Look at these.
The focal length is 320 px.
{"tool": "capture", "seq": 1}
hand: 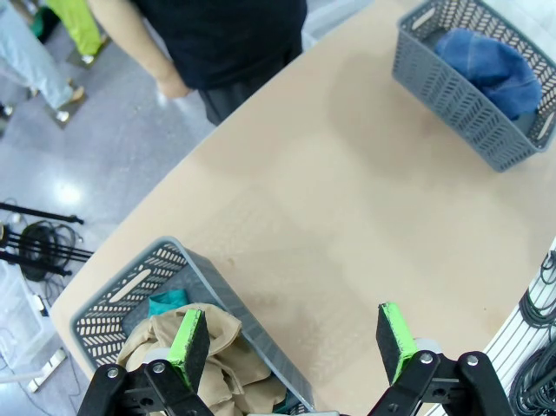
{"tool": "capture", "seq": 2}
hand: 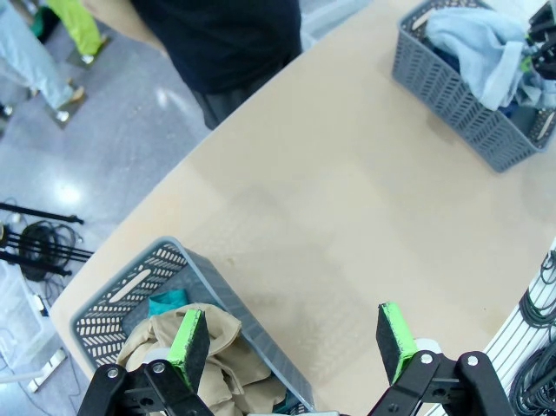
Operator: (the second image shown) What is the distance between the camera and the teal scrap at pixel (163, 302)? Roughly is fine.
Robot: Approximately 458 mm.
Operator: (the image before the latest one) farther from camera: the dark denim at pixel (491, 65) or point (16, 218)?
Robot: Point (16, 218).
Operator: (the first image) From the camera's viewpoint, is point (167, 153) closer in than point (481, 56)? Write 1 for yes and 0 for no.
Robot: 0
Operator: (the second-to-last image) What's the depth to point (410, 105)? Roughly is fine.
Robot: Approximately 501 mm.
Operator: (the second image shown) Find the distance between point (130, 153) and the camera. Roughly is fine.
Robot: Approximately 1551 mm.
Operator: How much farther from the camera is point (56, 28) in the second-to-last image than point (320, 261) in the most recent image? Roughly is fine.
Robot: 1500 mm.
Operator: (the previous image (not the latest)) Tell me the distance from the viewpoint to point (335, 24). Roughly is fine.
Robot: Approximately 1525 mm.
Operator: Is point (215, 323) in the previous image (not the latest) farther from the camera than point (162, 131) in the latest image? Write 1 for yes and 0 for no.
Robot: 0
